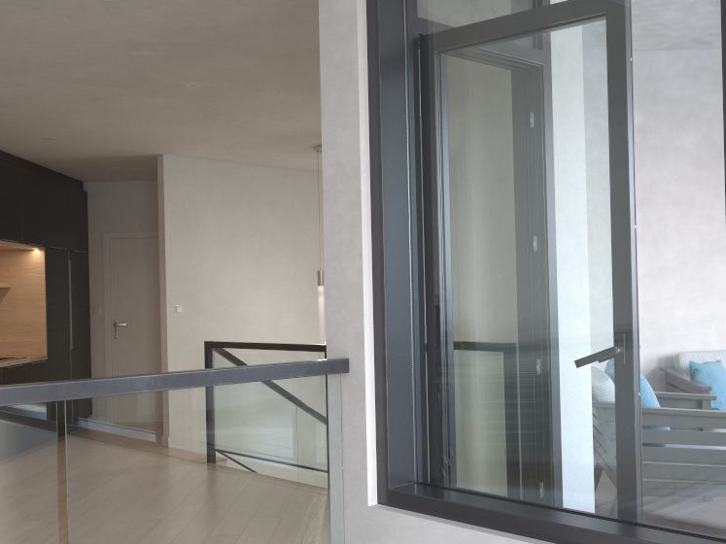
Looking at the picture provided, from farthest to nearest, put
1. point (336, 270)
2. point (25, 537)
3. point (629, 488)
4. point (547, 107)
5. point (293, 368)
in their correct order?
point (336, 270) > point (293, 368) > point (547, 107) > point (629, 488) > point (25, 537)

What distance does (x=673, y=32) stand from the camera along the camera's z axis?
7.57 feet

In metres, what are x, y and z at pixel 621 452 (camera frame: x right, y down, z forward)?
(0.73, 0.51, 2.40)

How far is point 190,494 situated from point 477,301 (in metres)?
1.08

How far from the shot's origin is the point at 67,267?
29.3ft

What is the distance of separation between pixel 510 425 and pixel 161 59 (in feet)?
10.7

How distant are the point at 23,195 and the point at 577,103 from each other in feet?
21.6

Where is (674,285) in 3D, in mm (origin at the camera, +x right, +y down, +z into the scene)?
(831, 35, 2292)

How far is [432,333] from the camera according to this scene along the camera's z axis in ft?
9.59

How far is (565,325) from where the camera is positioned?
2541 mm

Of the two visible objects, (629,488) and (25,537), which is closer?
(25,537)

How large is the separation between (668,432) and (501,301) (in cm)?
66

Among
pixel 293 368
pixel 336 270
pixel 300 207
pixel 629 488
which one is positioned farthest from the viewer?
pixel 300 207

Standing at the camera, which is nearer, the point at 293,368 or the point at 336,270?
the point at 293,368

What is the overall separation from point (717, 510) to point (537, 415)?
23.1 inches

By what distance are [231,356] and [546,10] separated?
188 inches

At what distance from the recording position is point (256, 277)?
8.64 metres

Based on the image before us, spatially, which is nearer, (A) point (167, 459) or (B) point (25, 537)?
(B) point (25, 537)

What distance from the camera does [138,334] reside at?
9.55 m

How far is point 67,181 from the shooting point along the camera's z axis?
361 inches

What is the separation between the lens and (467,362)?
2.81m

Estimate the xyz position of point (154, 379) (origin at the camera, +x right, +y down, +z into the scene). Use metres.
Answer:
(-0.60, 0.31, 2.46)

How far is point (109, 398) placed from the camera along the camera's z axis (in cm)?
239
